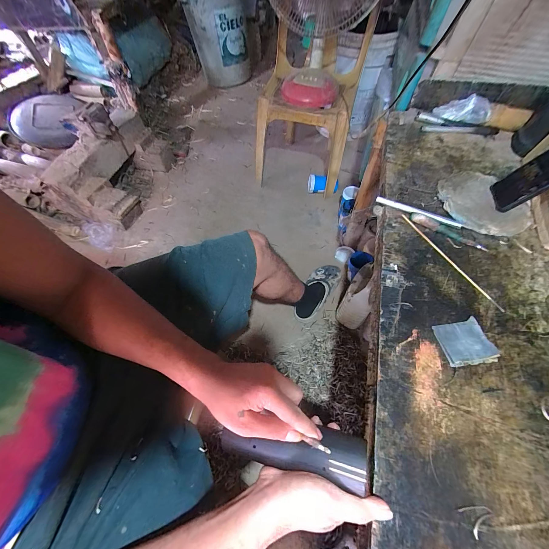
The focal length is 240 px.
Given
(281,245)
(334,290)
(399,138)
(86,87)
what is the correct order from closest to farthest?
(399,138) < (334,290) < (281,245) < (86,87)

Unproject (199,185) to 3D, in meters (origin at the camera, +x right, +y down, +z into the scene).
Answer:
(-0.411, -0.489, 1.316)

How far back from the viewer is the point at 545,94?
579 millimetres

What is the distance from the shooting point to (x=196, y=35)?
164.7 cm

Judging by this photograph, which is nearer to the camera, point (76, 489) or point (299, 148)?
point (76, 489)

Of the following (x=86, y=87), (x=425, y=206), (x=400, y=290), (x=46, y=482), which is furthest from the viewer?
(x=86, y=87)

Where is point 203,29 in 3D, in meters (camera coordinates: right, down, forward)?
(-0.459, -1.578, 1.549)

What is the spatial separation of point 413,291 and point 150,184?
54.43 inches

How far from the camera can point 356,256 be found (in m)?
0.932

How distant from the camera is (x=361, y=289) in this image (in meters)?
0.727

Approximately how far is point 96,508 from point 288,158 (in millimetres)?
1567

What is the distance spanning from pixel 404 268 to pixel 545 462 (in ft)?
0.932

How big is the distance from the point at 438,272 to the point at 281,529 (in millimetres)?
417

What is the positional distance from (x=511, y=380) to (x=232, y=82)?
89.87 inches

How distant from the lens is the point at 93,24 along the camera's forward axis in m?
1.109

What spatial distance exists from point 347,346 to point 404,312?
516 millimetres

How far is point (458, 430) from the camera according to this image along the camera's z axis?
0.299 meters

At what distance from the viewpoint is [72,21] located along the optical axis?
1071mm

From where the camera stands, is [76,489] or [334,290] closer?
[76,489]

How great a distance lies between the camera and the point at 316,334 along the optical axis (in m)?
0.891

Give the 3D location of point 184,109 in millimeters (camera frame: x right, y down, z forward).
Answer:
(-641, -1182, 1718)

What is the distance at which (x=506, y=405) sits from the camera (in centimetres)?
31.4

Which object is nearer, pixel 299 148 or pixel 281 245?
pixel 281 245
